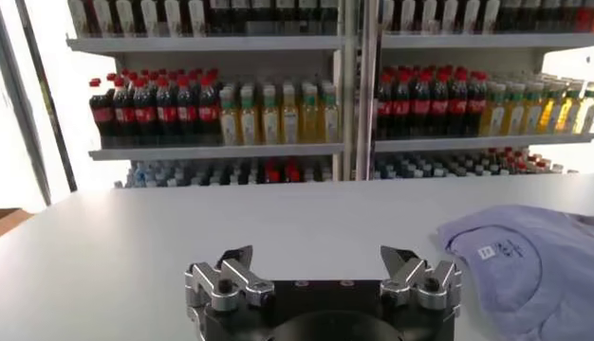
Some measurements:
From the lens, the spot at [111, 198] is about 556 mm away.
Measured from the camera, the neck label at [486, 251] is 335 mm away.
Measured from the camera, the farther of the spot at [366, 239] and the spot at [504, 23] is the spot at [504, 23].
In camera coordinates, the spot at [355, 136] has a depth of 1043 mm.
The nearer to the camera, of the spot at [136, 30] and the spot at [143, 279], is the spot at [143, 279].
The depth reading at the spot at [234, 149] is 1106 mm.
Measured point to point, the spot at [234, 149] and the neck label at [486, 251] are 895 mm apart.
